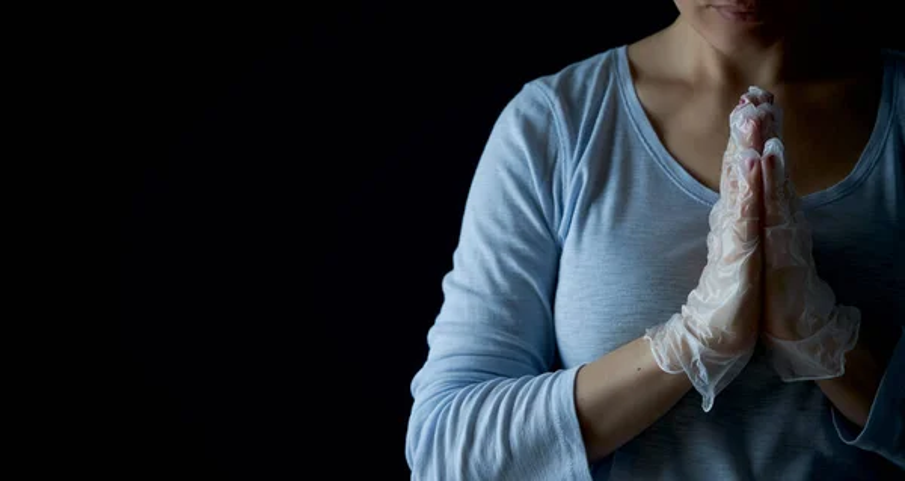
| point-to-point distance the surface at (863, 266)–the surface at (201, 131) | 0.6 metres. |
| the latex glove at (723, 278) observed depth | 1.2 metres. |
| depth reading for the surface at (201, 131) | 1.6 metres. |
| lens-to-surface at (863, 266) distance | 1.3 metres. |
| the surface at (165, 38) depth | 1.6 metres. |
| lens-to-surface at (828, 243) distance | 1.3 metres. |
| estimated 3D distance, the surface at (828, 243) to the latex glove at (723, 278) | 0.1 metres. |
